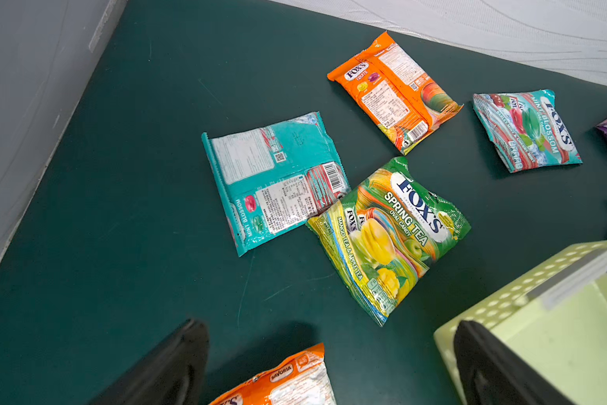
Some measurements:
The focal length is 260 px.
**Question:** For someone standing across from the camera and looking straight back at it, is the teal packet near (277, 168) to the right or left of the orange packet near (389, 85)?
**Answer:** Right

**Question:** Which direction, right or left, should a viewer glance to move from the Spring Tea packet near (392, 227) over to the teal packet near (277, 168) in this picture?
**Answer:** Left

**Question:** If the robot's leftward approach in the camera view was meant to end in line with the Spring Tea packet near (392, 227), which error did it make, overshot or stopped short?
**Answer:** Overshot

